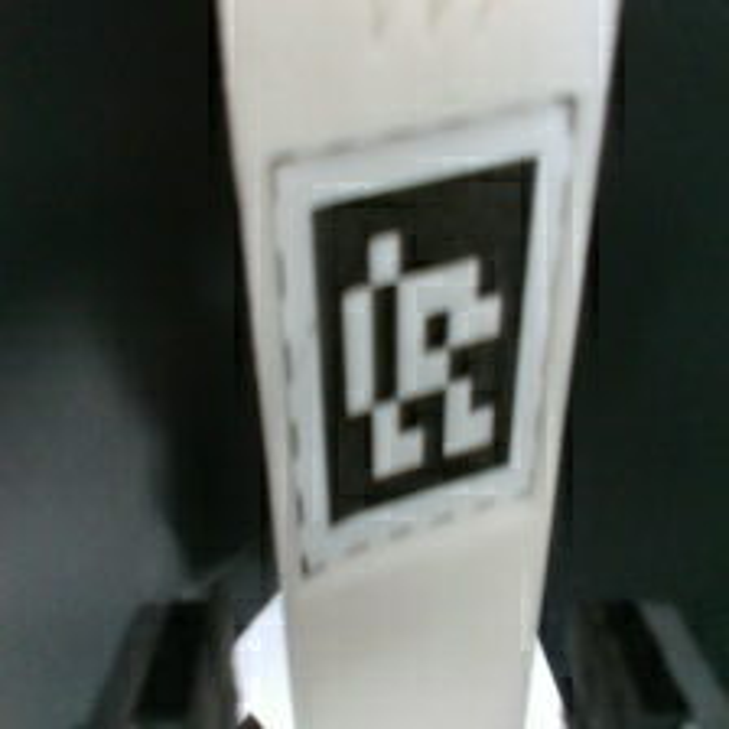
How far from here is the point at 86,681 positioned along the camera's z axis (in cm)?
9.1

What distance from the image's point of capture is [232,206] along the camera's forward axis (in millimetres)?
70

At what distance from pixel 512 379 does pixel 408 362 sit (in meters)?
0.011

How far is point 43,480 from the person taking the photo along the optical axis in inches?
3.02

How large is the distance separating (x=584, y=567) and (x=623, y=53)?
64 mm

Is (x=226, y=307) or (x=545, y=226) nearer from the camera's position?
(x=545, y=226)

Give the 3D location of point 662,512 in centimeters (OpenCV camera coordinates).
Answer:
(6.4, 1.9, 11.3)

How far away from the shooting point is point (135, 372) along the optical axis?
0.075 m

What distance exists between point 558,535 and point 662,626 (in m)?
0.033

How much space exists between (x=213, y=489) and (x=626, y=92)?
0.073 meters

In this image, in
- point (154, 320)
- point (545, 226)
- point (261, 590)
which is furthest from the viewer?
point (261, 590)

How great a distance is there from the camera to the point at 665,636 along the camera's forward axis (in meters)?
0.074

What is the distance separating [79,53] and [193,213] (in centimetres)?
1.6

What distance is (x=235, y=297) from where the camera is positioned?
0.074 m

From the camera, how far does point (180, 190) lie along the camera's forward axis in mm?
68

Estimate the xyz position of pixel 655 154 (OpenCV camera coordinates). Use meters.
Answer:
(0.046, -0.018, 0.082)

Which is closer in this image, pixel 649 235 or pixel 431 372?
pixel 431 372

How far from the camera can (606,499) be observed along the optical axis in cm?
10.7

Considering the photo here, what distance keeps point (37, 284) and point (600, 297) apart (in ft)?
0.283

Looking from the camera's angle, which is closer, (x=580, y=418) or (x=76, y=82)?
(x=76, y=82)

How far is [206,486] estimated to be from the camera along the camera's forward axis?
0.275 ft

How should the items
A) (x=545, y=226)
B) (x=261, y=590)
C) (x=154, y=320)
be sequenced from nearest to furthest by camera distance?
1. (x=545, y=226)
2. (x=154, y=320)
3. (x=261, y=590)

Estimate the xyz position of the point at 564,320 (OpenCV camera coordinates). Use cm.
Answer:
(1.9, -0.2, 5.0)
